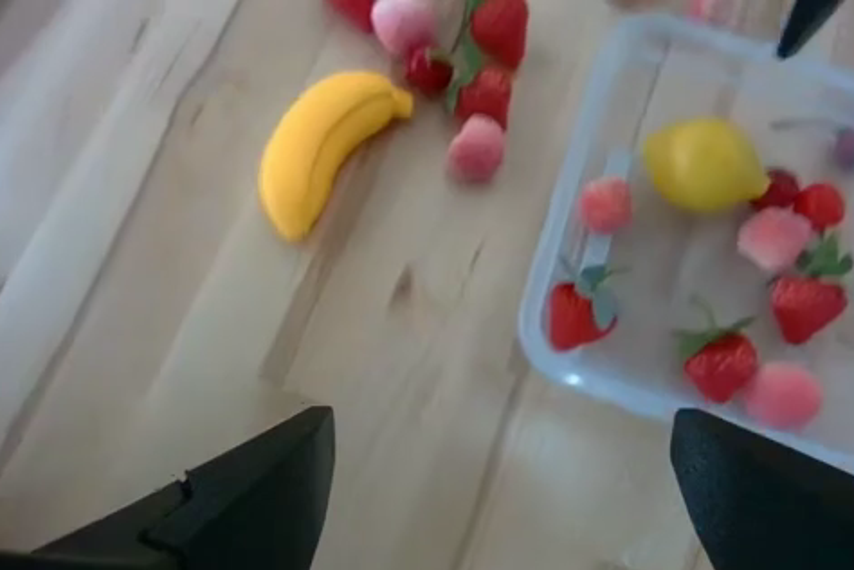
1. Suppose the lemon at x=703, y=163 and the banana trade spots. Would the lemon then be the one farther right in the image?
No.
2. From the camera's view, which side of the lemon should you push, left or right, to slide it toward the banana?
Right.
